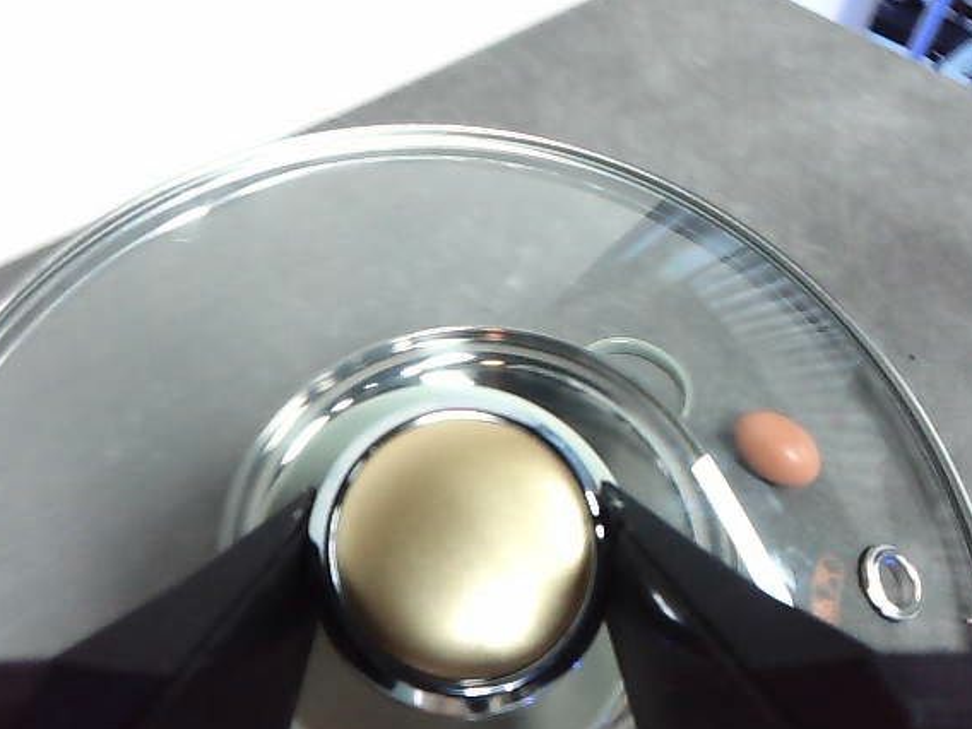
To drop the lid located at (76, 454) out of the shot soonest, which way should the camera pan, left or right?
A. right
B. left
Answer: A. right
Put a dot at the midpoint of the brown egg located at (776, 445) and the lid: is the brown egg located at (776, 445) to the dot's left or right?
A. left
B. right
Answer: B. right
